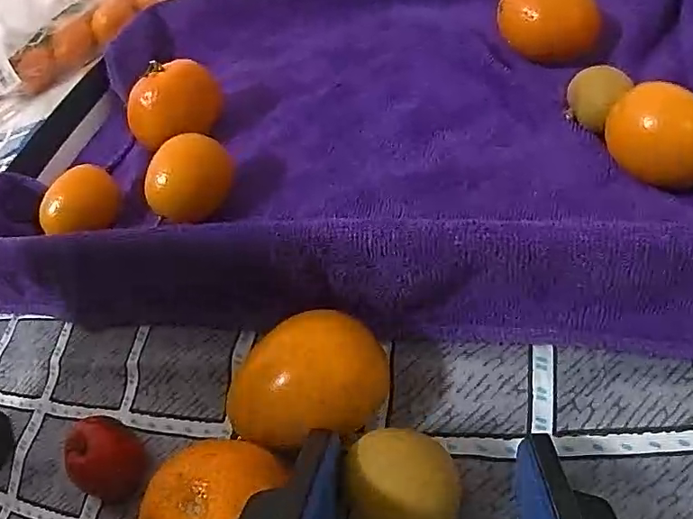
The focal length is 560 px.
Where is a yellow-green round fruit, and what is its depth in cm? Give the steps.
Position in the image: (402, 480)
Edges: (346, 491), (460, 491)
Size in pixels = 460 - 346 = 114 px
Actual size ≈ 2.3 cm
Distance from the camera = focal length * actual size / size in pixels = 560 * 2.3 / 114 = 11.3 cm
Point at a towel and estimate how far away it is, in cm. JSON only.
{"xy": [417, 183], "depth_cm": 18.0}
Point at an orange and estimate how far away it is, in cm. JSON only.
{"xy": [196, 496], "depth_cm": 10.4}
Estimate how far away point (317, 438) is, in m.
0.110
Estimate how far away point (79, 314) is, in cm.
17.3
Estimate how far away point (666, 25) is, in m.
0.204
